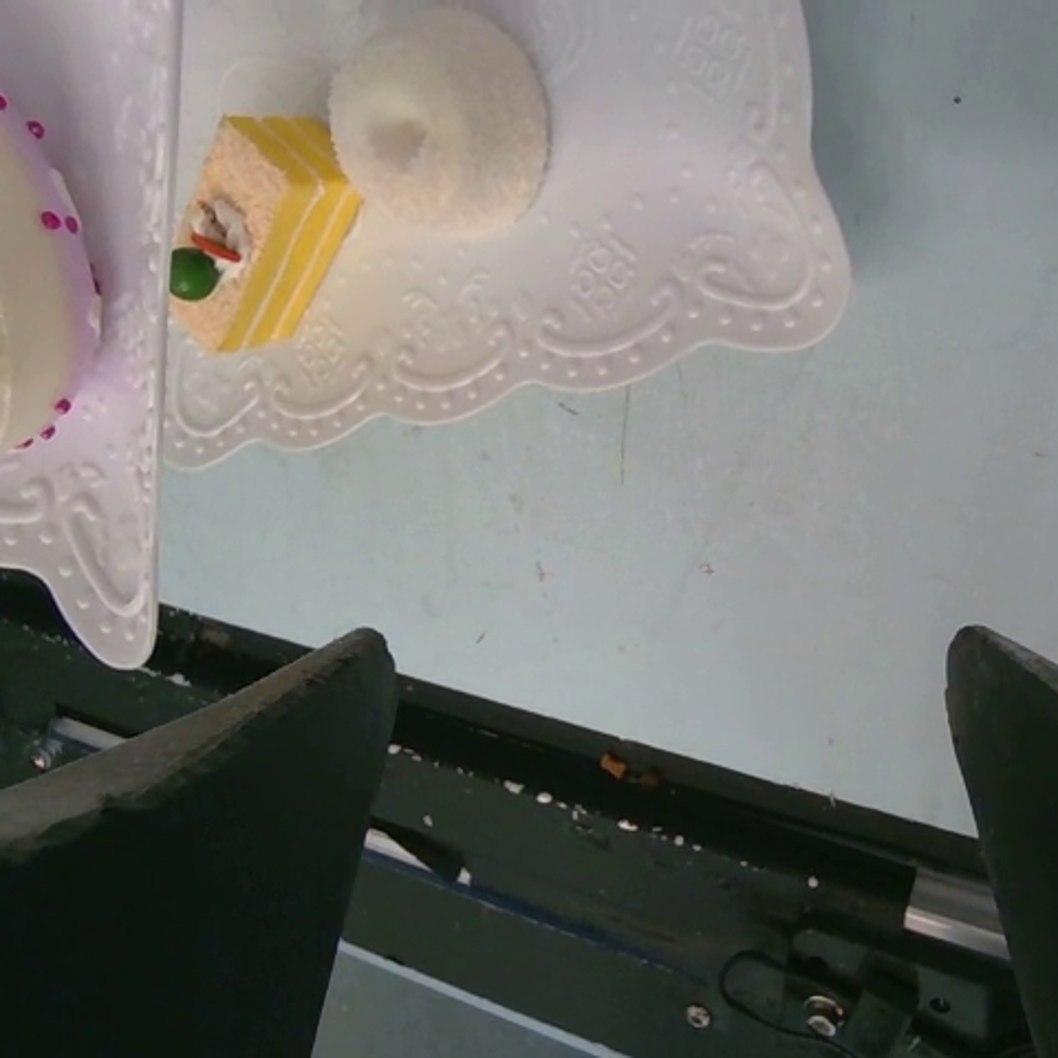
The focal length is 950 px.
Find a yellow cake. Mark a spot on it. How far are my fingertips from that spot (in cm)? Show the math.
Where the fingertips would meet: pixel (664, 645), depth ≈ 14.9 cm
Yellow cake: pixel (267, 232), depth ≈ 25.5 cm
Ahead = object depth - fingertip depth = 25.5 - 14.9 = 10.6 cm
Right of the fingertips ≈ -10.8 cm
Down from the fingertips ≈ -9.9 cm
Straight-line distance = sqrt(ahead^2 + right^2 + down^2) = sqrt(10.6^2 + (-10.8)^2 + (-9.9)^2) = 18.1 cm
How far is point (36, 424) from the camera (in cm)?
15.0
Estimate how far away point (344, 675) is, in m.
0.128
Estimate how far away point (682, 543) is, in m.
0.289
